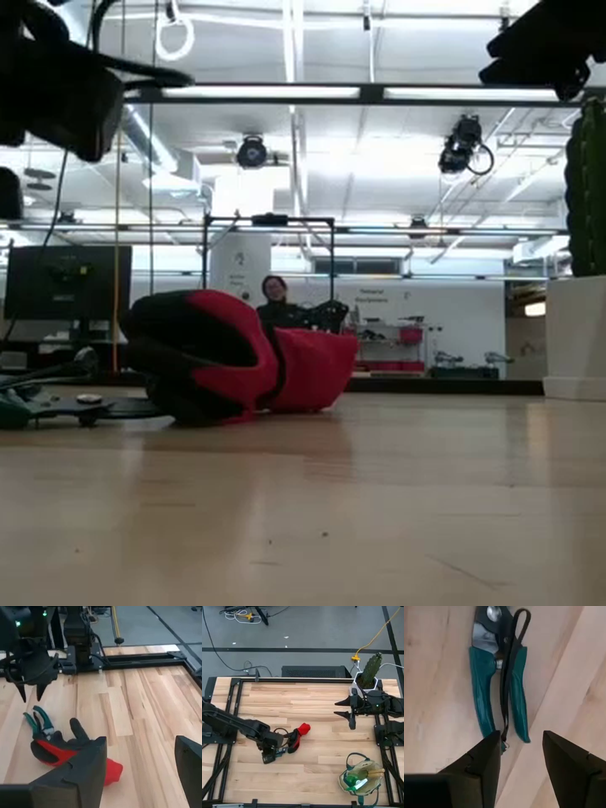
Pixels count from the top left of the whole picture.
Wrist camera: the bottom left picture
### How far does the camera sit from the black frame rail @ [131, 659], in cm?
~72.7 cm

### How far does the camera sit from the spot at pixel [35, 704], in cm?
~57.0 cm

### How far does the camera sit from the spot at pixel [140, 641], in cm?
~296.4 cm

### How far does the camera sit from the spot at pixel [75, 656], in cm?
~67.7 cm

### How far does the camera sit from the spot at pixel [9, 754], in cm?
~44.6 cm

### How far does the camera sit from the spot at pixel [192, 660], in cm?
~247.2 cm

